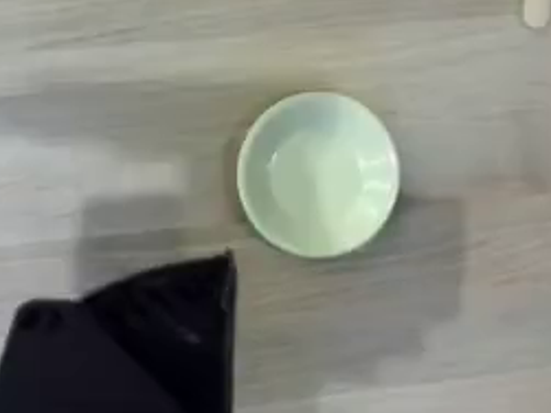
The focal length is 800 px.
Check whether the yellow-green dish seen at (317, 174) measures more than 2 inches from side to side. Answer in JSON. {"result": true}
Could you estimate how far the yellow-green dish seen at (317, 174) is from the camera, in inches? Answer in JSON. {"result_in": 15.5}
